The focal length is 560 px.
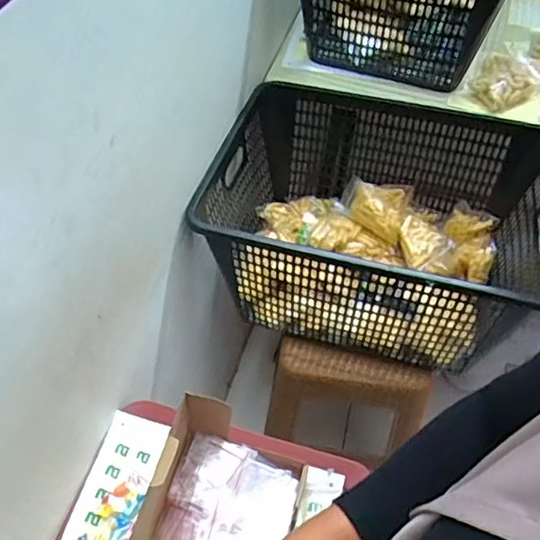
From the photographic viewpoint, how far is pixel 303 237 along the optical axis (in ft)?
3.560

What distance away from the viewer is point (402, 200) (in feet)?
3.583

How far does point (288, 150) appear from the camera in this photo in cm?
111.8

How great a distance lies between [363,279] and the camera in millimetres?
797

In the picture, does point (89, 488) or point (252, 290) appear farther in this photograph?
point (252, 290)

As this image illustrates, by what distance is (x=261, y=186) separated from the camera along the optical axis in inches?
43.35

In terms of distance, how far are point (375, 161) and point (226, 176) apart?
1.027 feet

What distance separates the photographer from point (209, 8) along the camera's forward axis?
788mm

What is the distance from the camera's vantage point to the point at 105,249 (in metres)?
0.622

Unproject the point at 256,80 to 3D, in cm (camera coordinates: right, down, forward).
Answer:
(-2.4, -34.2, 100.3)

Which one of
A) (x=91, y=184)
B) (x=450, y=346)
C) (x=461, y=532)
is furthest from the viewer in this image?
(x=450, y=346)

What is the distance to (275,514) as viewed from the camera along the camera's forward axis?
2.147 ft

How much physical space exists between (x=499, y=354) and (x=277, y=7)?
70.4 centimetres

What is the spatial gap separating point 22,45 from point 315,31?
72.5 cm

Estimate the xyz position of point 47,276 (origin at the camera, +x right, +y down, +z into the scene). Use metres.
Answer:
(-0.210, 0.006, 0.525)

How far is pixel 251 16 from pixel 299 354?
59.0 cm

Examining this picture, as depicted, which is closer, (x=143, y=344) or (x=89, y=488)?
(x=89, y=488)

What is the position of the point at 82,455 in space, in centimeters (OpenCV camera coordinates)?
(-23.3, 23.2, 69.3)

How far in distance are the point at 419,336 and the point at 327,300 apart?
16.0cm

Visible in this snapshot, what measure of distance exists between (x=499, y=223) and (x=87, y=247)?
0.757 m

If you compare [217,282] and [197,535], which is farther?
[217,282]

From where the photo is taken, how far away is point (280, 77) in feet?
3.361

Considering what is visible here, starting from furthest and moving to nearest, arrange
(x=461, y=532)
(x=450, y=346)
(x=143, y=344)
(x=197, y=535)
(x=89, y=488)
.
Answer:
1. (x=450, y=346)
2. (x=143, y=344)
3. (x=89, y=488)
4. (x=197, y=535)
5. (x=461, y=532)
